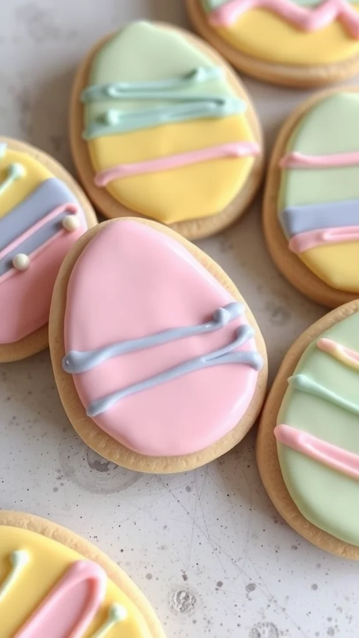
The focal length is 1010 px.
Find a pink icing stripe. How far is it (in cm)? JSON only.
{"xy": [177, 161], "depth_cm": 32.5}
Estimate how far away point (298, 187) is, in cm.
32.5
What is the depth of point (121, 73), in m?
0.332
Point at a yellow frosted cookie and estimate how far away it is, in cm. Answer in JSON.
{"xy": [164, 131], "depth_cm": 32.8}
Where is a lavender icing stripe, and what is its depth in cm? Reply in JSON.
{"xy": [151, 341], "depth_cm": 29.9}
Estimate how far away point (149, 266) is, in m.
0.303
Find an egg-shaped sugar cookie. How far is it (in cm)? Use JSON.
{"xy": [154, 349], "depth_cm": 29.9}
